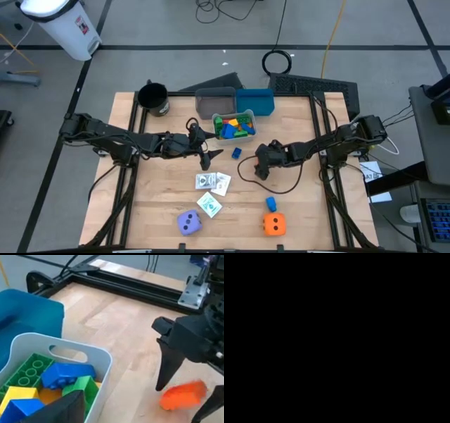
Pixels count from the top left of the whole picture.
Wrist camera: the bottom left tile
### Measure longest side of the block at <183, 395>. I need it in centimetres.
Estimated 7.2 centimetres.

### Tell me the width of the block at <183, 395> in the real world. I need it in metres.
Around 0.033 metres across.

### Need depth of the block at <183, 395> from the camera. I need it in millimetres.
Around 343 millimetres.

